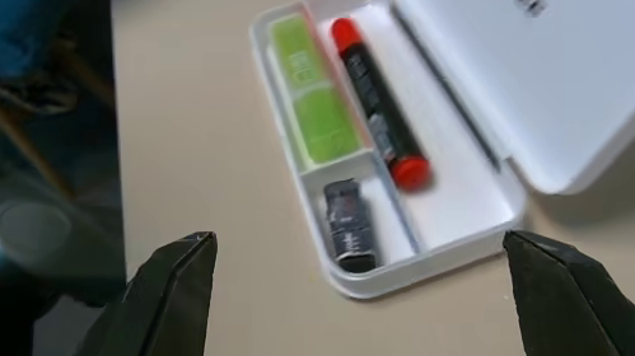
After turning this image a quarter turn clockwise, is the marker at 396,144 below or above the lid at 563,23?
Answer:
above
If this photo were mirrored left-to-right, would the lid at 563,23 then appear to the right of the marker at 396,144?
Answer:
no
